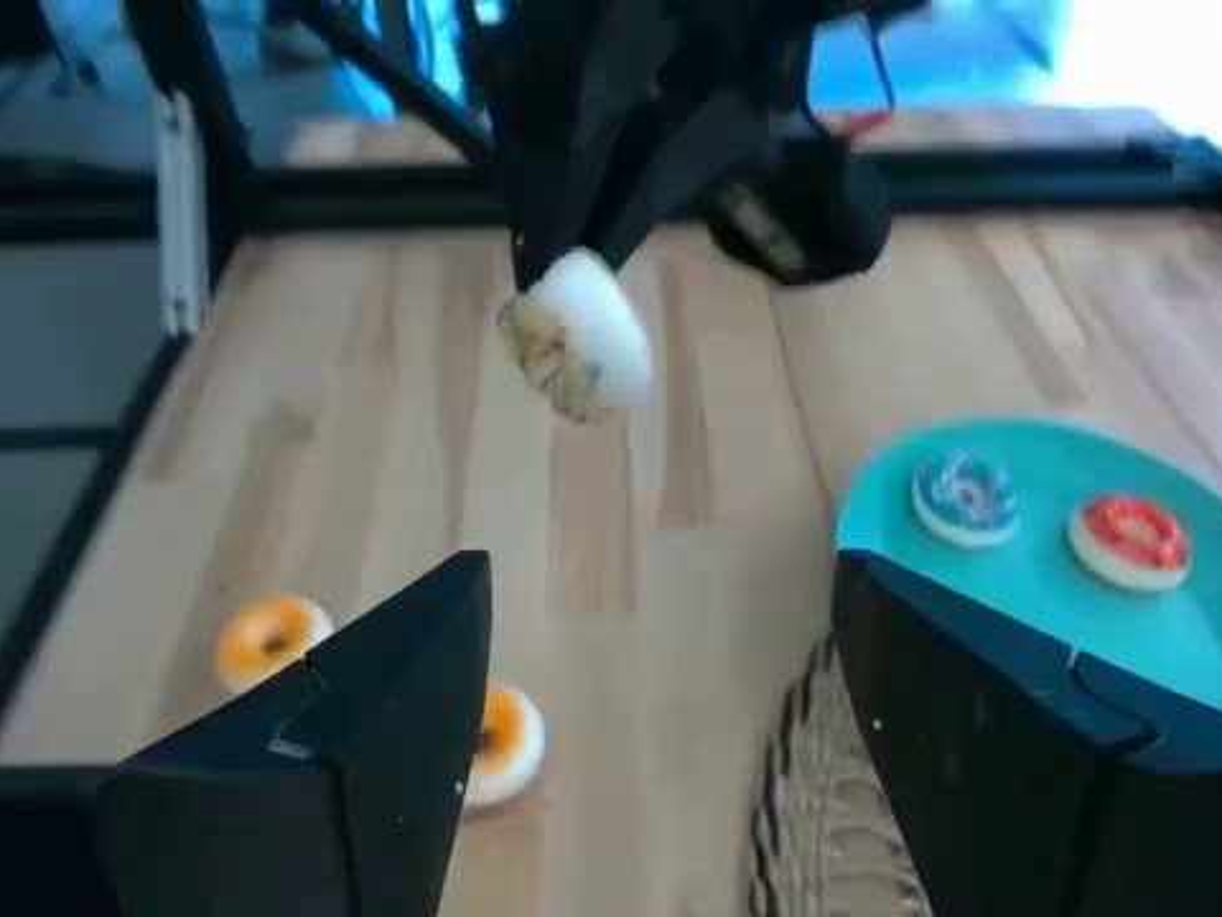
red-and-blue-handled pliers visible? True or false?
false
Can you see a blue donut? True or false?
true
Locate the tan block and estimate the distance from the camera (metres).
No tan block in view, so I can't say.
